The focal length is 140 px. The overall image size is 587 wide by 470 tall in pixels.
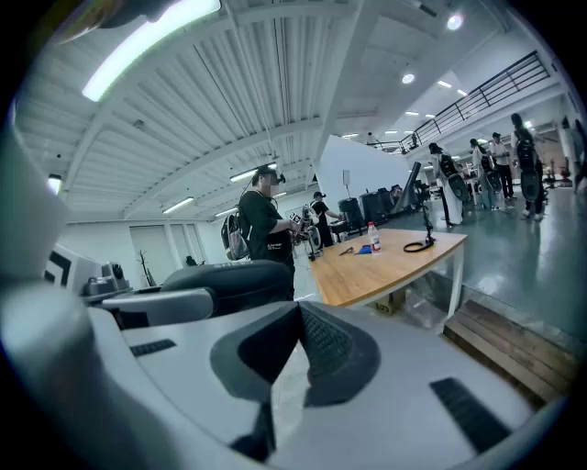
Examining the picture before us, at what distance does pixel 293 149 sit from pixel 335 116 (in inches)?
59.07

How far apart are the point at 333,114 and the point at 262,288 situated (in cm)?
280.2

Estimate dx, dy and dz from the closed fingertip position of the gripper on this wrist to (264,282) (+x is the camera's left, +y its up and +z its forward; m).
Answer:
(0.028, 0.000, 0.037)

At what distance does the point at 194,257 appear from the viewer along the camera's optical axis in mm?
4554

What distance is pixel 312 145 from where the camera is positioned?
10.640ft

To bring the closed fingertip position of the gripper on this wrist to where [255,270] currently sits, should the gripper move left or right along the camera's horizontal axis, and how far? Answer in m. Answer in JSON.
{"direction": "left", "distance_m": 0.039}

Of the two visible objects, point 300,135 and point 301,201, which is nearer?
point 300,135

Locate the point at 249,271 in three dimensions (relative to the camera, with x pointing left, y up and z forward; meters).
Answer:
(0.051, -0.041, 0.143)

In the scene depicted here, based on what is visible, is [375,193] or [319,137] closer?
[319,137]

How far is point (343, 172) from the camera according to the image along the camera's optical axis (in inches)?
137.96

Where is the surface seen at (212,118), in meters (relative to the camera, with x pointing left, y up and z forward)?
(1.245, 1.687, 1.505)

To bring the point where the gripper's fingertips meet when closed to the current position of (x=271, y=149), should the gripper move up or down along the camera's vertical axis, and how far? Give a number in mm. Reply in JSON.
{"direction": "up", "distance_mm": 1932}

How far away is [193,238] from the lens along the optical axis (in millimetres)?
4583

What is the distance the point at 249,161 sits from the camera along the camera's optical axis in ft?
10.05

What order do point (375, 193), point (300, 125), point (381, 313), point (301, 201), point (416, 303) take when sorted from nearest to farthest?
point (416, 303) < point (381, 313) < point (300, 125) < point (375, 193) < point (301, 201)

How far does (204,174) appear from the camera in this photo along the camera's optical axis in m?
2.88

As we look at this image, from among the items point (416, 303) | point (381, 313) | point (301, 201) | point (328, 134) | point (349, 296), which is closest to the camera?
point (349, 296)

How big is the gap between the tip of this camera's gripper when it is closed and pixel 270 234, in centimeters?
94.6

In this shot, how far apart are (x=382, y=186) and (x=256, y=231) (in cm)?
508.7

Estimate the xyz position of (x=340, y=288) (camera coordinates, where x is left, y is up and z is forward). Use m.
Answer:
(-0.215, -0.271, 0.630)

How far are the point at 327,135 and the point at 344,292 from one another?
311.3 centimetres

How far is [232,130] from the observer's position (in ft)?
6.31

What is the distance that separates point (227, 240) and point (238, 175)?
2490mm

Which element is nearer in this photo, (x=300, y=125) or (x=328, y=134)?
(x=300, y=125)

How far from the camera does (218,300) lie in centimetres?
11.0

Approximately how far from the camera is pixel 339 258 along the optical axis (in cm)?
105.8

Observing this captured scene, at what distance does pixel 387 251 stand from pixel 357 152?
475.9 cm
